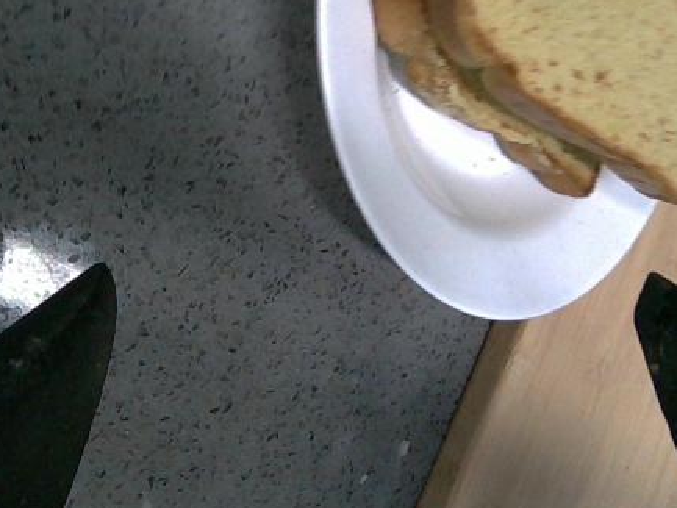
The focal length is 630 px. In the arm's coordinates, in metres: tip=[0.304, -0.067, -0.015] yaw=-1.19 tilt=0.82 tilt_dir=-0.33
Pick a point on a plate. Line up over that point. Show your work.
Plate: at (505, 247)
Going straight down, the gripper lands at: (164, 256)
Gap right in the picture ≈ 0.119 m
Gap up in the picture ≈ 0.003 m
Picture right, in the arm's axes = (cos(yaw), sin(yaw)) = (cos(-1.19), sin(-1.19)) = (0.372, -0.928)
Picture up, in the arm's axes = (-sin(yaw), cos(yaw)) = (0.928, 0.372)
Move = gap right × picture right + gap up × picture up = 0.119 × (0.372, -0.928) + 0.003 × (0.928, 0.372) = (0.047, -0.109) m
New position = tip + move = (0.304, -0.067) + (0.047, -0.109) = (0.351, -0.176) m
Length of the move = √(0.047² + (-0.109)²) = 0.119 m
Already lined up (within 0.02 m)? 0.119 ≥ 0.02, so no
